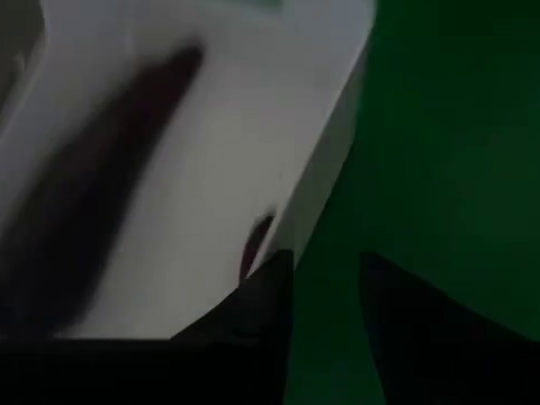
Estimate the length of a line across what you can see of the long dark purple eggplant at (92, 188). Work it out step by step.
Physical span ≈ 4.4 cm
Endpoints: (47, 164), (127, 207)
Span in pixels = √((127 - 47)² + (207 - 164)²) = 91 px
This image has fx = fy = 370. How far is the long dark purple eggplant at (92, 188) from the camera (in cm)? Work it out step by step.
Depth = focal length × physical span / span in pixels = 370 × 4.4 / 91 = 17.9 cm
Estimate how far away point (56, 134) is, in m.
0.188
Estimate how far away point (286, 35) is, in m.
0.186
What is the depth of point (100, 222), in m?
0.183
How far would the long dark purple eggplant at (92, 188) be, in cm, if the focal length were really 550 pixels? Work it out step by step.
Depth = focal length × physical span / span in pixels = 550 × 4.4 / 91 = 26.6 cm
